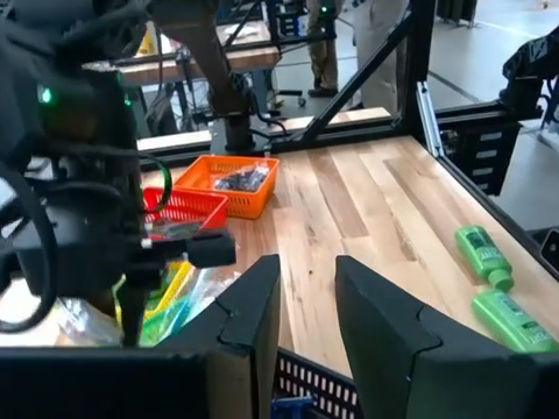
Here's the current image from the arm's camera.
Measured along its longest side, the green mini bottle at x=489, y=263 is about 3.9 inches.
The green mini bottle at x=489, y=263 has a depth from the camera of 17.7 inches.
